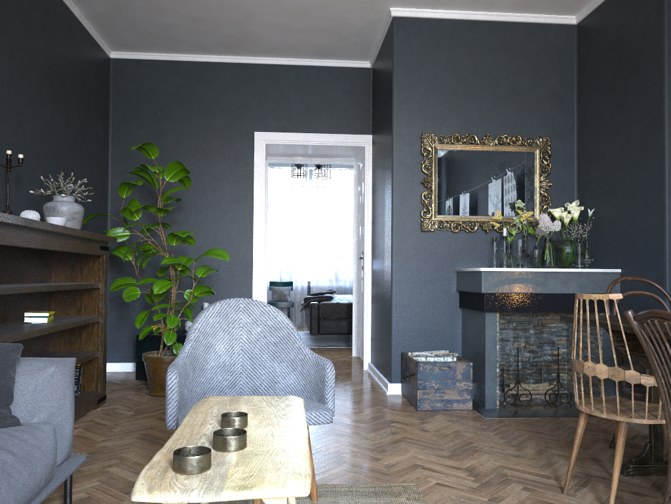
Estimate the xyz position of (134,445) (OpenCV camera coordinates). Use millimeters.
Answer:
(-1068, 977, 3081)

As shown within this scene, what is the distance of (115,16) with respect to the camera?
473 cm

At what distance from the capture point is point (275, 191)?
33.2ft

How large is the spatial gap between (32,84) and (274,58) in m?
2.39

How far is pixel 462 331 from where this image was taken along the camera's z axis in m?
4.54

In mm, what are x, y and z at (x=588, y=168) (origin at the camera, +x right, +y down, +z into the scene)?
(1953, -713, 4491)

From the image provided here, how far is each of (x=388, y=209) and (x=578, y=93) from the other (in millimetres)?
1775

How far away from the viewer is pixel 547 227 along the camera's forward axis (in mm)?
4246

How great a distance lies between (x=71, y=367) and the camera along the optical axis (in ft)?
7.10

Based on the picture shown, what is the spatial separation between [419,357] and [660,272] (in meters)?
1.63

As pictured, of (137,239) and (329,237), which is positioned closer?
(137,239)

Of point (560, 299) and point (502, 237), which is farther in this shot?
point (502, 237)

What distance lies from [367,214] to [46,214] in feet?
9.58

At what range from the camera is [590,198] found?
14.6 ft

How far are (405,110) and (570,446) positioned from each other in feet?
8.86

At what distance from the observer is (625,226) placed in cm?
399

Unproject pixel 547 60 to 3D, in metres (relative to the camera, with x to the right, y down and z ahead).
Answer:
(1.70, -1.61, 4.66)

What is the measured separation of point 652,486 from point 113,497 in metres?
2.30

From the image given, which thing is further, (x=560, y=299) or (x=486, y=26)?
(x=486, y=26)

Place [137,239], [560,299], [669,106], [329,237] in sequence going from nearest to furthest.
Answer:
[669,106], [560,299], [137,239], [329,237]

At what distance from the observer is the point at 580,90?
4.61 meters

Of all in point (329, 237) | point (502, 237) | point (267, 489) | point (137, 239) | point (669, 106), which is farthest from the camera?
point (329, 237)

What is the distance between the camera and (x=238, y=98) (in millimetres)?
5589
